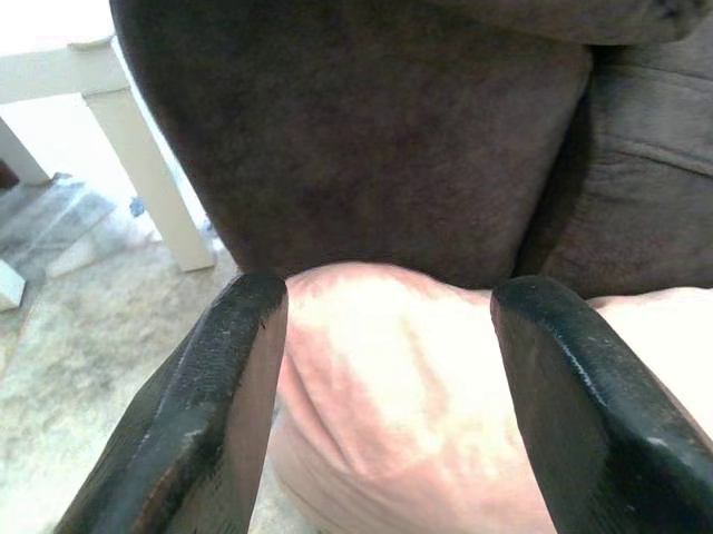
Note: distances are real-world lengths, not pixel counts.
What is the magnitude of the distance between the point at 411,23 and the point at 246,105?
3.16 inches

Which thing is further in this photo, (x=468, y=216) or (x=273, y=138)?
(x=468, y=216)

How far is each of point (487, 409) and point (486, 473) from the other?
0.036 meters

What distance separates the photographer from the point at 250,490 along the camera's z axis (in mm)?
69

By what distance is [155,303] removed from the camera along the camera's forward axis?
2.239ft

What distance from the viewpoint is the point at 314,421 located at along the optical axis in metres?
0.255

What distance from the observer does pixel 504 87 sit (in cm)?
21.1

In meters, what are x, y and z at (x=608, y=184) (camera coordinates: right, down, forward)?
(0.133, -0.044, 0.239)

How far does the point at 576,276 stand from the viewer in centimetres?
29.1

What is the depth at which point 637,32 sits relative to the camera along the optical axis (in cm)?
17.1

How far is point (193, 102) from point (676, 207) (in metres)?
0.256

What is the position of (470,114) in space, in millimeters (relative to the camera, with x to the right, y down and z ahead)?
(55, -75, 222)

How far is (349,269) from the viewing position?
26.4 cm

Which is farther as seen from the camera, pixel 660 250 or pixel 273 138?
pixel 660 250

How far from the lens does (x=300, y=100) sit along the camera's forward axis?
0.672 ft

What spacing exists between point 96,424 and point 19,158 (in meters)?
0.578

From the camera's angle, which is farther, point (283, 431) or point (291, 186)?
point (283, 431)

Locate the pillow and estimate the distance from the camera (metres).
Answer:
(390,379), 0.233 metres
